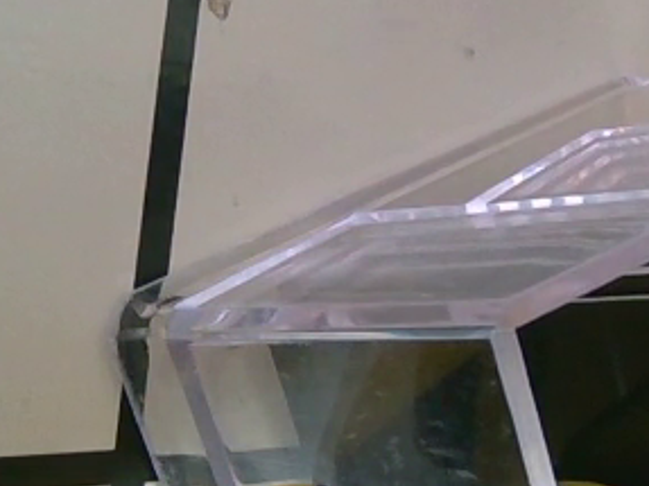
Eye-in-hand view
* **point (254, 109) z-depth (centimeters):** 11.1
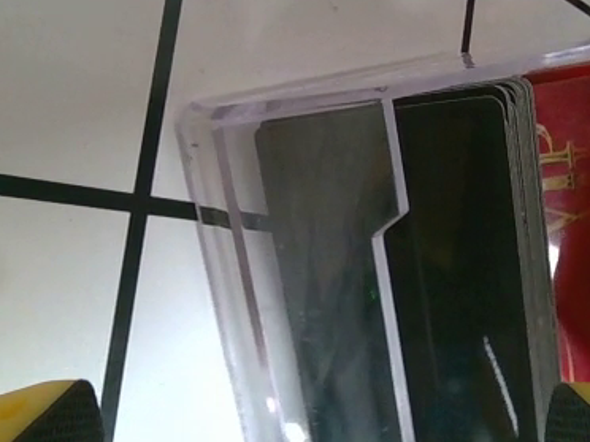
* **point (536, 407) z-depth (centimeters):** 12.6
